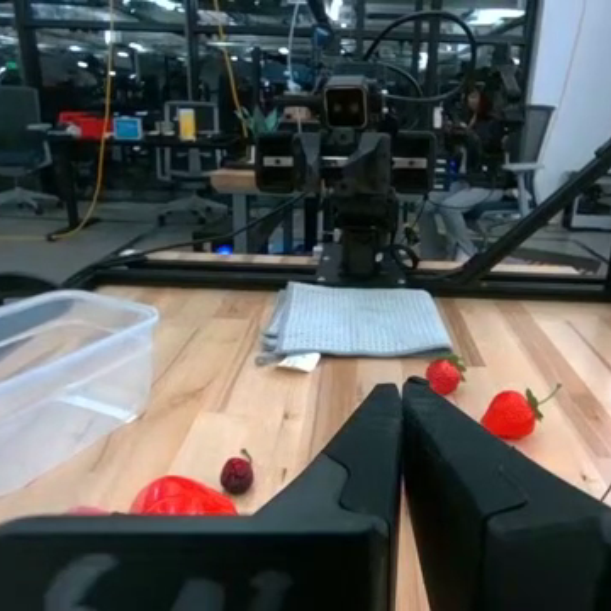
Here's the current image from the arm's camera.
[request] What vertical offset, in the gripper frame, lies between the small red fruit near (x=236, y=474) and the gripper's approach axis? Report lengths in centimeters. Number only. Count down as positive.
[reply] 17.4
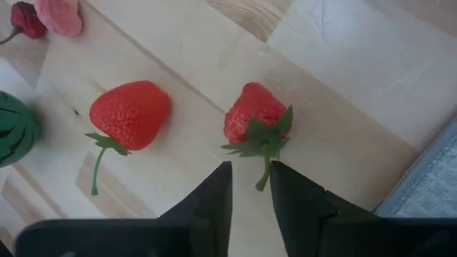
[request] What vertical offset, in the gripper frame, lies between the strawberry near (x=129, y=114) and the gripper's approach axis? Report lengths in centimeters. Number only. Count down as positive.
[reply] -1.9
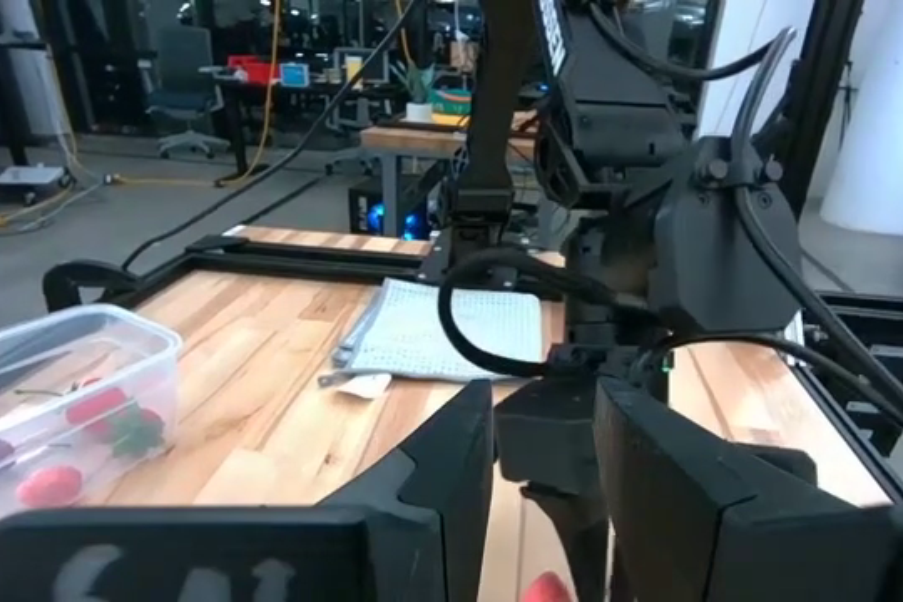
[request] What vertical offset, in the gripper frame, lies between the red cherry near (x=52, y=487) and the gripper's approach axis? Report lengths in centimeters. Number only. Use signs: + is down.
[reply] 16.7
